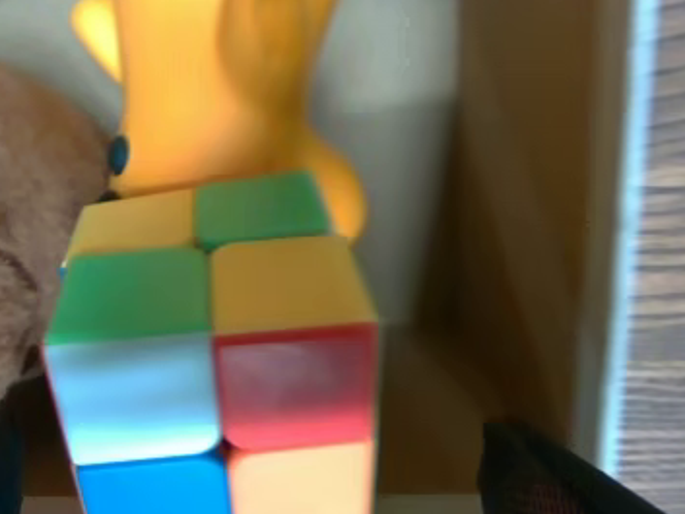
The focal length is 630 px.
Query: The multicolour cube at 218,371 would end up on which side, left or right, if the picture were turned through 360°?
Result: left
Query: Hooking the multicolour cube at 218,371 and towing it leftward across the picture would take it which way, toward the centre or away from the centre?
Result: away from the centre
